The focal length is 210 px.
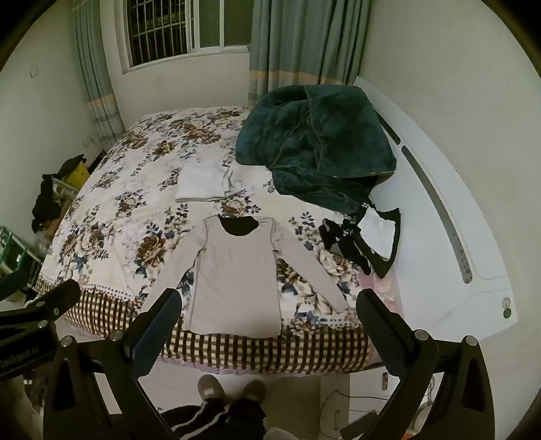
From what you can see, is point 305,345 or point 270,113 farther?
point 270,113

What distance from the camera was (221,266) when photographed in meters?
0.60

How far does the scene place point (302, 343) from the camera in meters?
0.48

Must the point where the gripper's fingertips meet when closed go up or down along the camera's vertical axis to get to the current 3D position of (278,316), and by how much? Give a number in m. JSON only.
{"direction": "down", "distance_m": 0.203}

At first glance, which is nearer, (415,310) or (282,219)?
(415,310)

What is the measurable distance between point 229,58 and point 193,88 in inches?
16.09

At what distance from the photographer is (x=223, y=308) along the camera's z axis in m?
0.54

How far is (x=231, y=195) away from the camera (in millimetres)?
759

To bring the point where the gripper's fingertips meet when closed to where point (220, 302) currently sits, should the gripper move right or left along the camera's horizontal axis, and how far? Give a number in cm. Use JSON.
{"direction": "left", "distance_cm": 14.0}

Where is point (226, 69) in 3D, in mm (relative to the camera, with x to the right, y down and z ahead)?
(-343, -1236, 1272)

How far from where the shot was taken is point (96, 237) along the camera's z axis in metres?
0.65

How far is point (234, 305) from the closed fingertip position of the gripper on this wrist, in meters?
0.46

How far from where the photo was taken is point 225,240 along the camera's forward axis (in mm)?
650

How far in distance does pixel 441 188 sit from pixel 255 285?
60.4 centimetres

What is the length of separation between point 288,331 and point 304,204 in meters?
0.43

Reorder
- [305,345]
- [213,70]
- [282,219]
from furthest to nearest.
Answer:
[213,70]
[282,219]
[305,345]

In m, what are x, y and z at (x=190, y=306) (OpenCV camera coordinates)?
(-0.225, 0.225, 0.534)

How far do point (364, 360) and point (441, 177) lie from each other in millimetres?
551

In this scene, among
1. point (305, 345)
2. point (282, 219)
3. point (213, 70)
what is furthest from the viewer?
point (213, 70)

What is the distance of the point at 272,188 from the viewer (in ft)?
2.55

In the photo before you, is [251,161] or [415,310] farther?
[251,161]

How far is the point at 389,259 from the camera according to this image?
59.7 cm

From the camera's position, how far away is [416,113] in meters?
0.52

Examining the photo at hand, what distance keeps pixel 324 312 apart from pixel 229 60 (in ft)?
5.67

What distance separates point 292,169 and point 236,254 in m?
0.38

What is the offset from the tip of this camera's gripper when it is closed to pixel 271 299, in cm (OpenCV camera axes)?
(0.2, 16.2, 42.0)

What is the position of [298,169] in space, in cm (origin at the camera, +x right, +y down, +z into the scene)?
(10.5, -21.7, 76.1)
